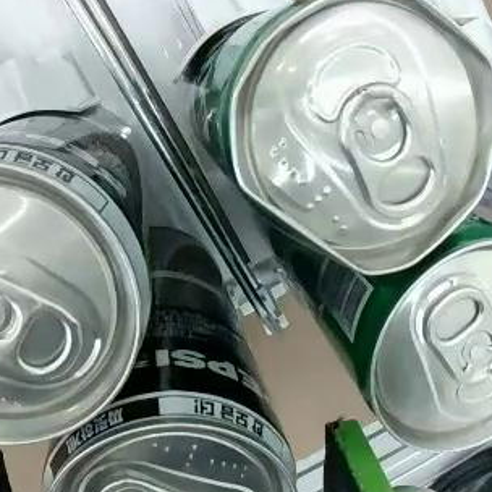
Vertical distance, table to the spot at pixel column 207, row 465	14.0 cm
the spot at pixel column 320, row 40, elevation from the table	13.4 cm
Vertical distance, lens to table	23.2 cm
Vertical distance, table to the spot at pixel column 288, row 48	13.4 cm
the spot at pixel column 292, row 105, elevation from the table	13.5 cm
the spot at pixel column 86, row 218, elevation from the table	14.1 cm
